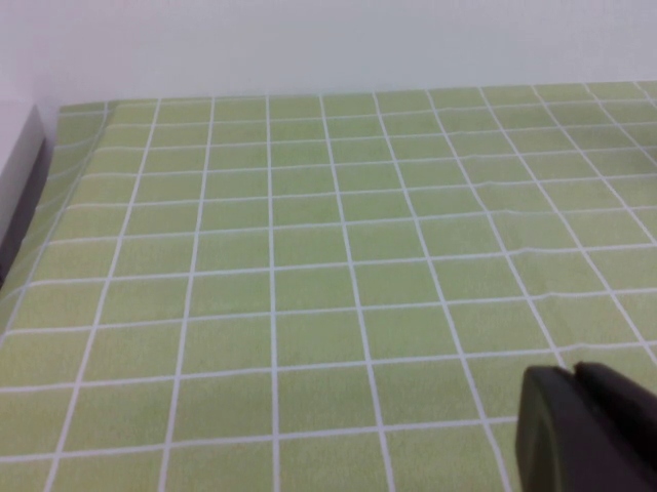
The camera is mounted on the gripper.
Between the spot at x=237, y=320 and the spot at x=392, y=96, the lens is nearest to the spot at x=237, y=320.
Between the spot at x=149, y=403 and the spot at x=587, y=64, the lens is nearest to the spot at x=149, y=403.
Between the spot at x=376, y=282 and the spot at x=534, y=462, the lens is nearest to the spot at x=534, y=462.
The spot at x=372, y=289 is at a depth of three hundred fifty-six millimetres.
The distance from the spot at x=149, y=403 to the spot at x=587, y=64 is four hundred sixty-five millimetres.
